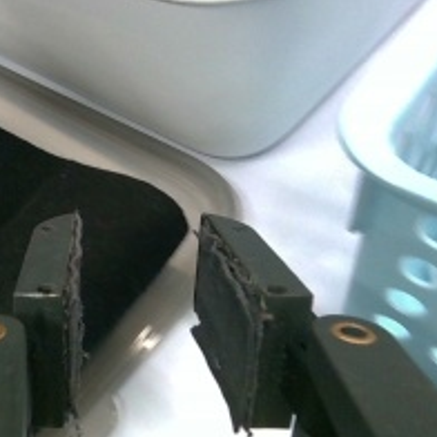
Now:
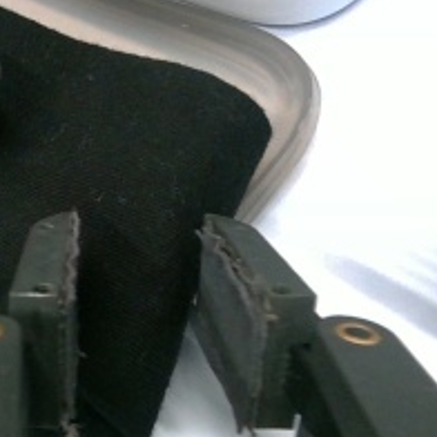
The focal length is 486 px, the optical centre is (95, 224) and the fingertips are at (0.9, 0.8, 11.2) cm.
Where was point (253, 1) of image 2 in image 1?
[195, 136]
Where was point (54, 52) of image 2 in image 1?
[39, 161]
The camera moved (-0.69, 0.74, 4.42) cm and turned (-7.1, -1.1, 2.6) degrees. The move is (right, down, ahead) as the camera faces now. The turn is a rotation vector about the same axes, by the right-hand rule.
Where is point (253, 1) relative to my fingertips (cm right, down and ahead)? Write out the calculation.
Same point in image 1: (195, 136)
Lens distortion: small
With the camera's turn undone = (195, 136) rotated by (7.1, 1.1, -2.6) degrees = (202, 67)
Shift in y = 67 - 1 = 66 px
Pixels from centre = 67 - 224 = -157 px
Depth = (focal length * move down - pixels from centre * move ahead) / shift = (486 * 0.74 - (-157) * 4.42) / 66 = (359.64 - (-693.94)) / 66 = 1053.58 / 66 = 16.0 cm
Right of the camera = (x - centre x) * depth / focal length = (253 - 95) * 16.0 / 486 = 5.2 cm
Down from the camera = (y - centre y) * depth / focal length = (1 - 224) * 16.0 / 486 = -7.3 cm
Offset = (right, down, depth) - fingertips = (5.2, -7.3, 16.0) - (0.9, 0.8, 11.2) = (4.3, -8.1, 4.8) cm
Between the fingers? no
